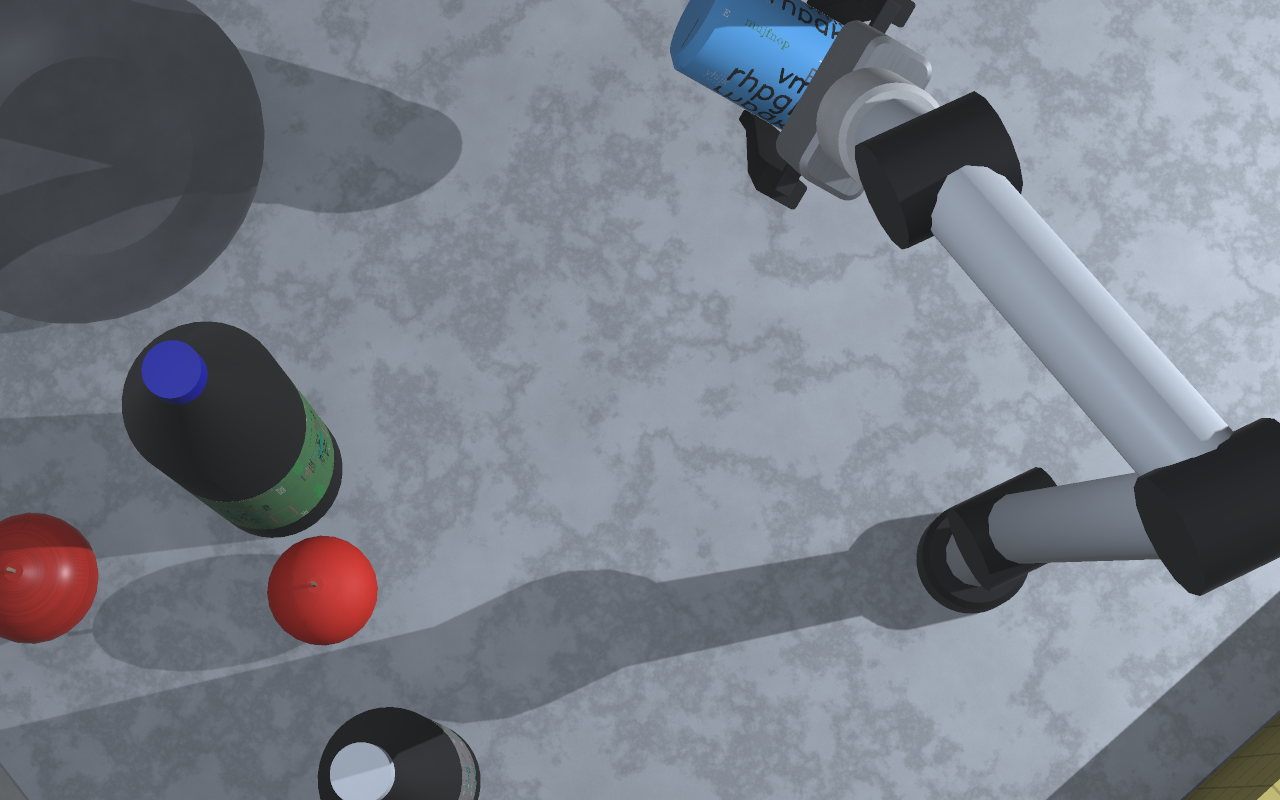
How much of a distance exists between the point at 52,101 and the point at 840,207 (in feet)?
1.761

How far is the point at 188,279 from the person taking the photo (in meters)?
1.328

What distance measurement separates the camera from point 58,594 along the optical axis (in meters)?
1.245

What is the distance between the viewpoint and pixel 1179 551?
0.804m

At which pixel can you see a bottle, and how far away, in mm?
[397, 760], 1037 mm

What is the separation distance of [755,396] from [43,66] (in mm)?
532

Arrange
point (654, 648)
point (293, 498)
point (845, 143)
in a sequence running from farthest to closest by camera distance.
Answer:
point (654, 648) > point (293, 498) > point (845, 143)

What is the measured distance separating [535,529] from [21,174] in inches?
16.58

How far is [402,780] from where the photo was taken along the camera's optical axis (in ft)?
3.421

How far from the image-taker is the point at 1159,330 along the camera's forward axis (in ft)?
4.433

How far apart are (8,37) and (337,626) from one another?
1.533 feet

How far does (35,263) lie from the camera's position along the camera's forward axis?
4.417ft

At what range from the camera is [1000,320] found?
1352 mm

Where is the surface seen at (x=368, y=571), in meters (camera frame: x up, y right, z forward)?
(-0.107, -0.170, 1.271)

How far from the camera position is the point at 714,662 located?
1305 mm

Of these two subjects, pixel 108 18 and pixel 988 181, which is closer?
pixel 988 181

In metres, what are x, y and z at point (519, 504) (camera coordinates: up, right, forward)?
(-0.068, -0.079, 1.325)

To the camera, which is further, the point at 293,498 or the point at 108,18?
the point at 108,18
